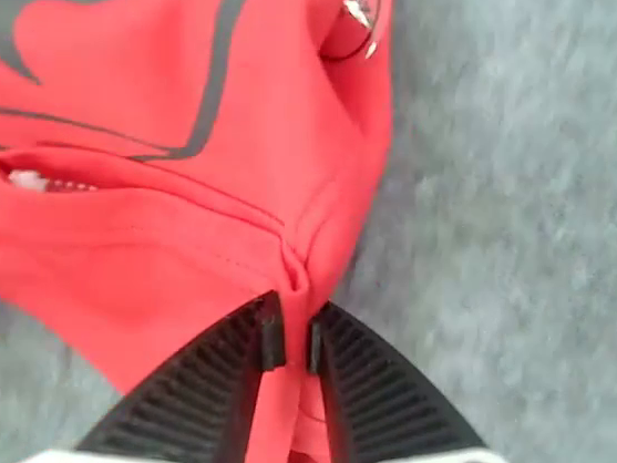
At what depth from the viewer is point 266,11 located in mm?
123

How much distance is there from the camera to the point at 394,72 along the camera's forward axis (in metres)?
0.15

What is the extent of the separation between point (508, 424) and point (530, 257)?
7.4 centimetres

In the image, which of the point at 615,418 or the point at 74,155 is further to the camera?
the point at 615,418

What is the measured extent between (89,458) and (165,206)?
0.294 feet

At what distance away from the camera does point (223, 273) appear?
161mm

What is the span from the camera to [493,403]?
195 millimetres

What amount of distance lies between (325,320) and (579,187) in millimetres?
100

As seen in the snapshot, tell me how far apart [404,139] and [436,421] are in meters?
0.10

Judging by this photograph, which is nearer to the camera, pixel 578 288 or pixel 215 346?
pixel 215 346

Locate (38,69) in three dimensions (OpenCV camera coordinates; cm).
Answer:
(-7.1, -4.3, 13.5)

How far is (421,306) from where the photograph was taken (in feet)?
0.59

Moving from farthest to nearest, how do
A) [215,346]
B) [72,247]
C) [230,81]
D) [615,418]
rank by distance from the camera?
[615,418]
[72,247]
[230,81]
[215,346]

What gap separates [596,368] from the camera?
0.618 ft

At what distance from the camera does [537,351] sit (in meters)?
0.19

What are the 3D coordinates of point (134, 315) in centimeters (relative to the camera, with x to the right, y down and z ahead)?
(-5.7, 2.8, 16.9)

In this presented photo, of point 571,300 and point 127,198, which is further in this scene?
point 571,300

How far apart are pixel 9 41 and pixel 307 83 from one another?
0.08 m

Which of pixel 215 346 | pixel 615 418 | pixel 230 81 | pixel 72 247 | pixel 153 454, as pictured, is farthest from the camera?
pixel 615 418

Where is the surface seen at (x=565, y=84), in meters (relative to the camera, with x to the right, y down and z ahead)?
(0.079, -0.045, 0.151)

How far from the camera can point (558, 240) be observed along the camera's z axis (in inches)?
6.68

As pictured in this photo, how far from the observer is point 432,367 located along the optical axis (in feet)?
0.62
